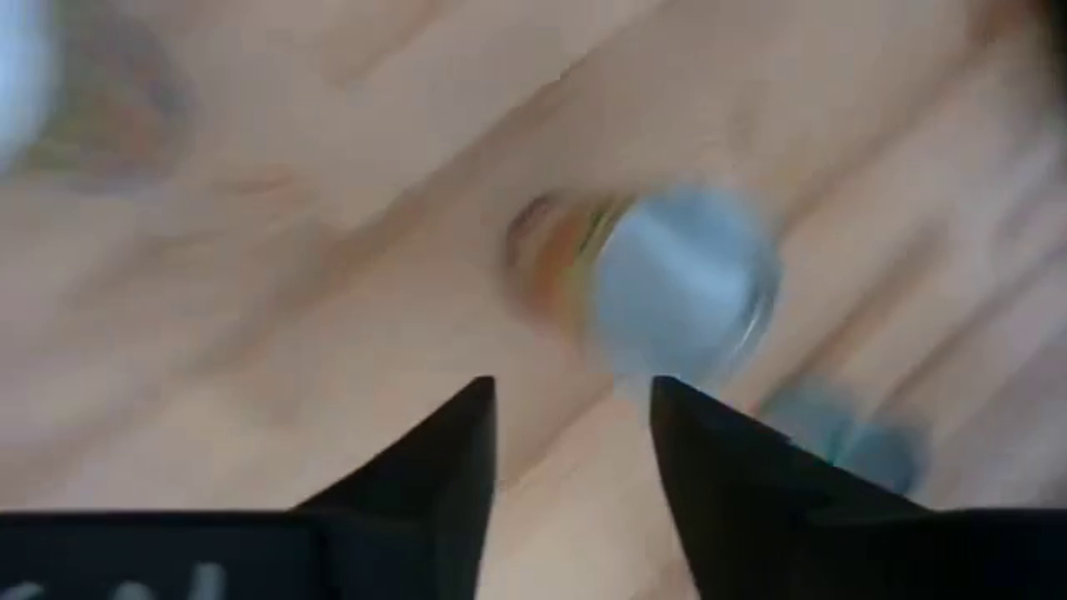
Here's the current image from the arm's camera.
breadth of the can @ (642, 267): 93 mm
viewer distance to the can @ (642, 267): 270 mm
